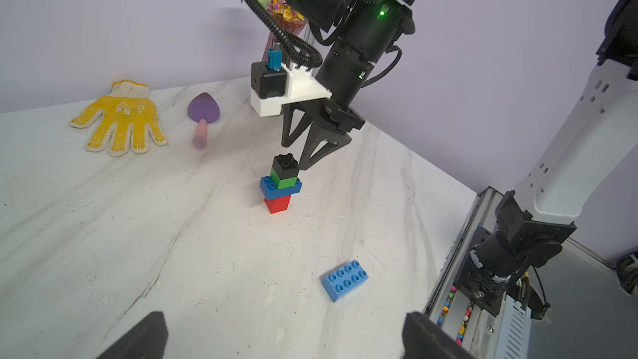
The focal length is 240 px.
The approach-axis offset between the TCP and the blue lego brick at (342, 280) is 194 mm.
The left-right offset of the blue lego brick at (342, 280) with respect to the end effector is 77 mm right.
